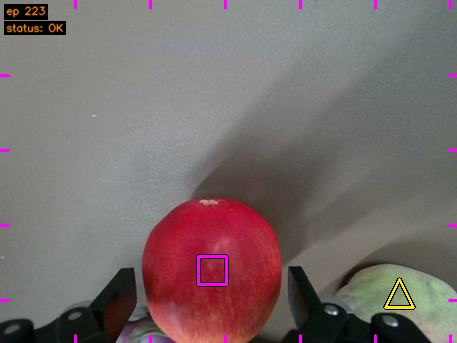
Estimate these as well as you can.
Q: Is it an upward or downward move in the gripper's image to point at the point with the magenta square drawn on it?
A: up
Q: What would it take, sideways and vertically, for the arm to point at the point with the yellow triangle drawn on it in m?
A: 0.104 right, then 0.005 down
